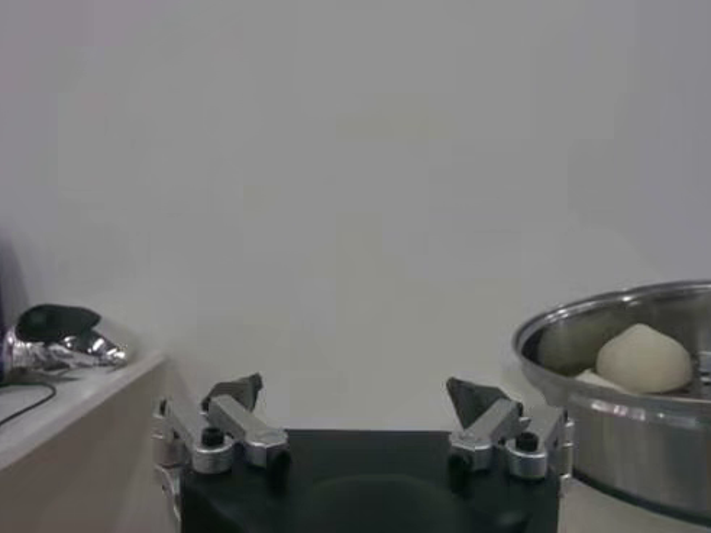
For point [443, 341] and point [600, 407], which is farther from the camera? Answer: It's point [443, 341].
For point [60, 199] and point [613, 329], which is farther from the camera? Answer: It's point [60, 199].
Compute the depth of point [491, 38] in camera coordinates. Answer: The depth is 68.4 cm.
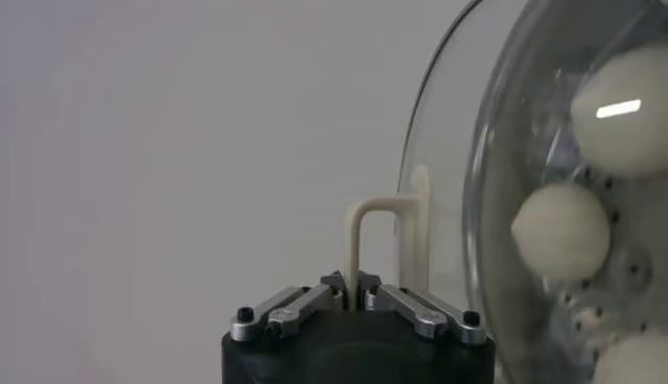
Compute the depth of point [201, 130] in camera coordinates. Answer: The depth is 52.5 cm.
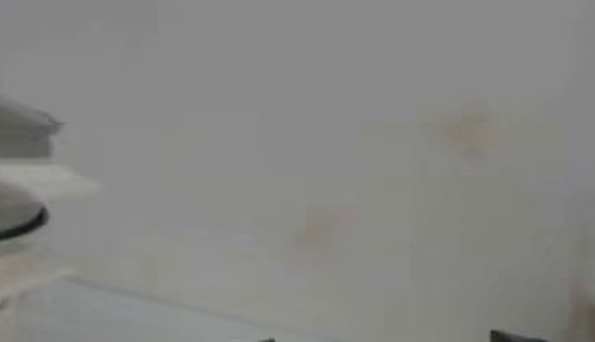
Compute the depth of point [391, 12] in camera coordinates. Answer: The depth is 69.4 cm.
